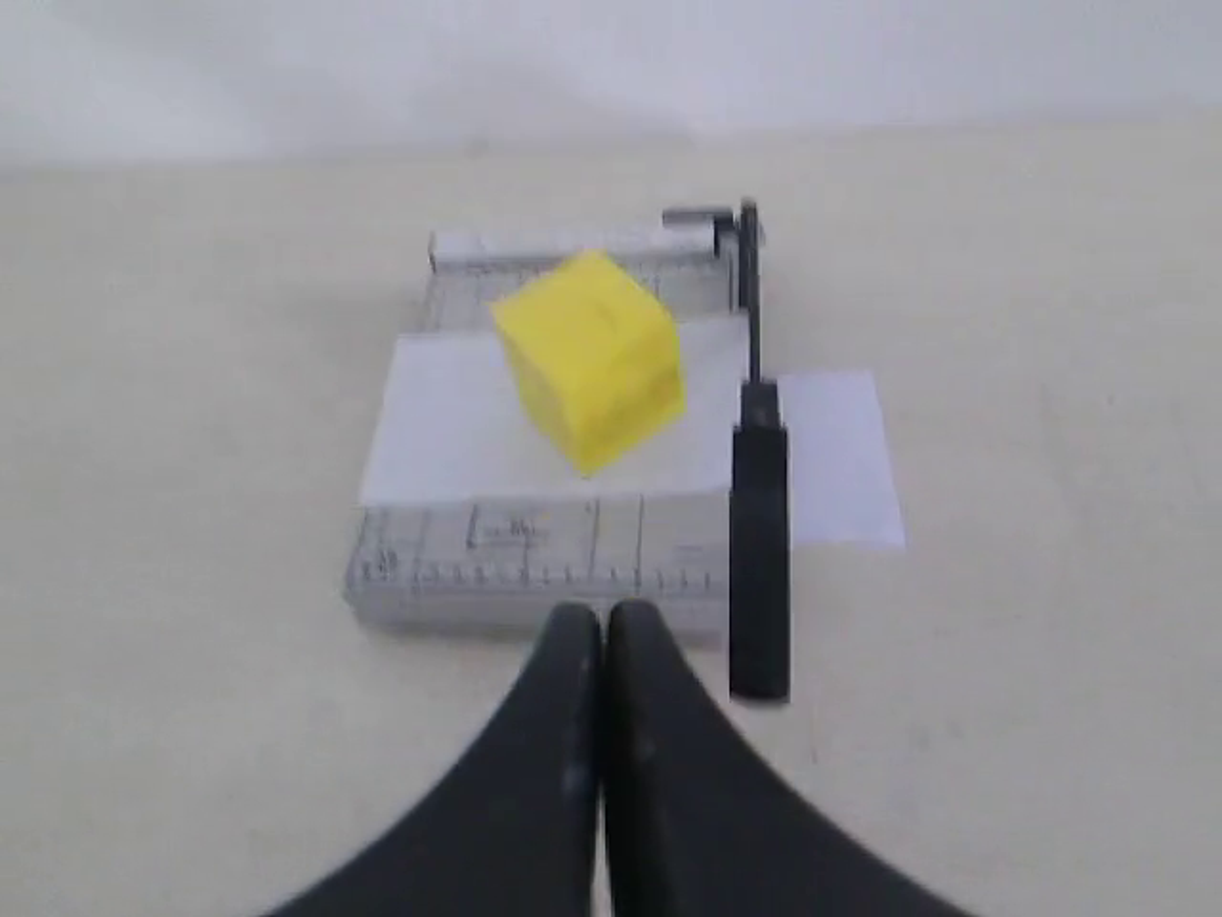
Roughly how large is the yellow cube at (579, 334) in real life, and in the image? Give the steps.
Physical span ≈ 8.8 cm
Edges: (541, 277), (647, 436)
Span in pixels = √((647 - 541)² + (436 - 277)²) = 191 px
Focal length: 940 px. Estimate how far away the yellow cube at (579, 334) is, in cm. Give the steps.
Distance = focal length · physical span / span in pixels = 940 · 8.8 / 191 = 43.3 cm
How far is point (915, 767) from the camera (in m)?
0.375
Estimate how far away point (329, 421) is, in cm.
53.6
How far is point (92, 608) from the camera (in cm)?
47.8
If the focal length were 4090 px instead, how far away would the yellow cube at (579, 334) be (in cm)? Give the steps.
Distance = focal length · physical span / span in pixels = 4090 · 8.8 / 191 = 188.4 cm
